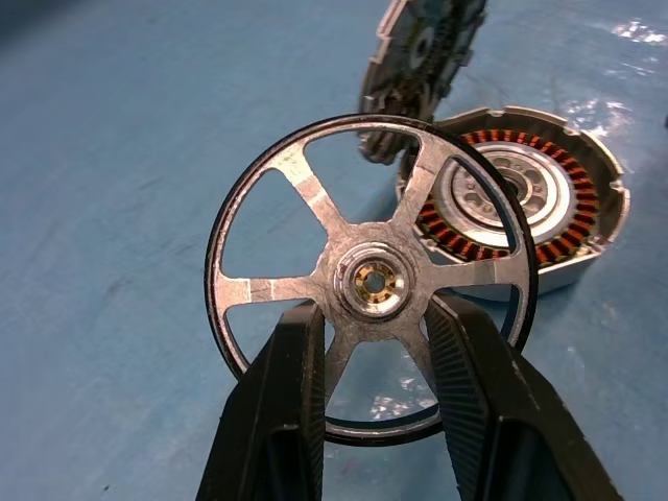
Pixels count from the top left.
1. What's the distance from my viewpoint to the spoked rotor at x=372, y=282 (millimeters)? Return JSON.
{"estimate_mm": 94}
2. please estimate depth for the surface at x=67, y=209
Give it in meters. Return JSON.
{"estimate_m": 0.227}
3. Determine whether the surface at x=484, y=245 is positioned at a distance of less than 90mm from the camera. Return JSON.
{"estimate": false}
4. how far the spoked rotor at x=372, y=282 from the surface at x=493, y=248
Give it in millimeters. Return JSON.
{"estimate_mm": 90}
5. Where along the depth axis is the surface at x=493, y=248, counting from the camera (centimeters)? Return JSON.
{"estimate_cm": 16.5}
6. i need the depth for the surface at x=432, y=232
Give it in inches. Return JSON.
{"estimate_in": 6.8}
